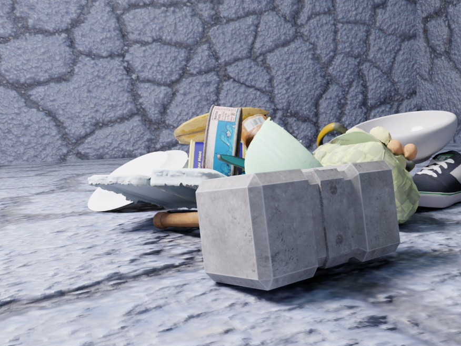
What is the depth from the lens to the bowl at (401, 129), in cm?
80.9
